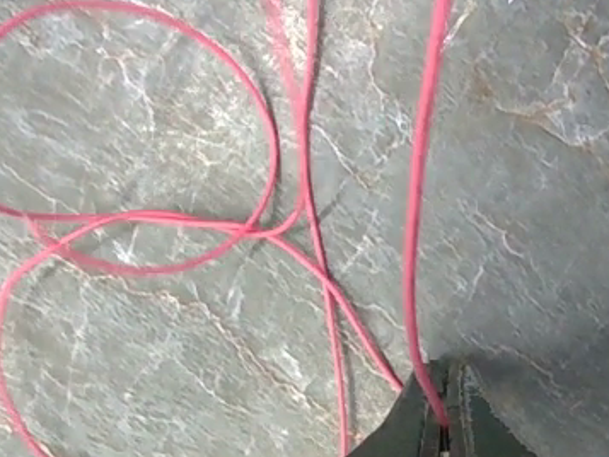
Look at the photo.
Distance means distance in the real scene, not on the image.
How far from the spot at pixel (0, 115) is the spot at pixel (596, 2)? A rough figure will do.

The distance separating the spot at pixel (596, 2) and the spot at pixel (0, 115) is roughly 12 cm.

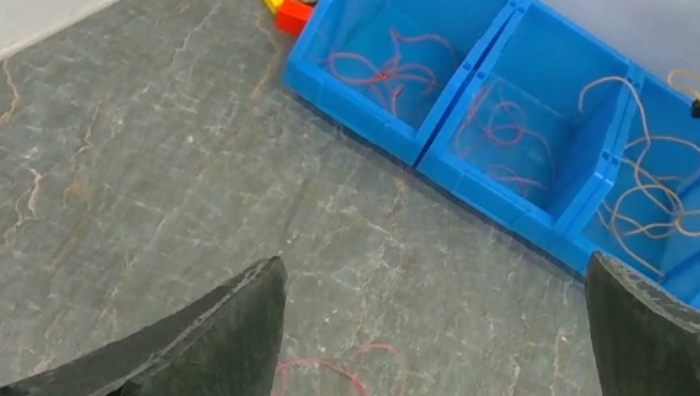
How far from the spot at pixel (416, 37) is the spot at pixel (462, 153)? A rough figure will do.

The distance separating the spot at pixel (462, 153) and the spot at pixel (416, 37) is roughly 17 cm.

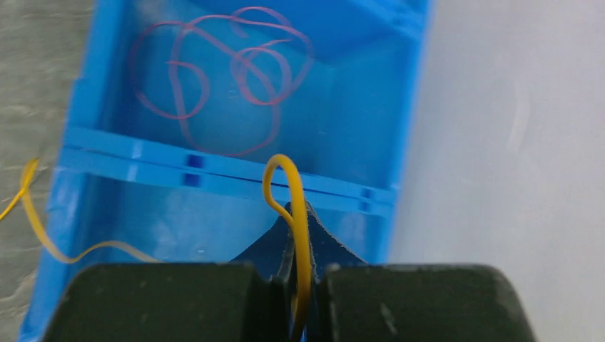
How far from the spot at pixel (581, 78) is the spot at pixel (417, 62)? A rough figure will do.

The distance separating the spot at pixel (417, 62) and the spot at pixel (581, 78) is roughly 12 cm.

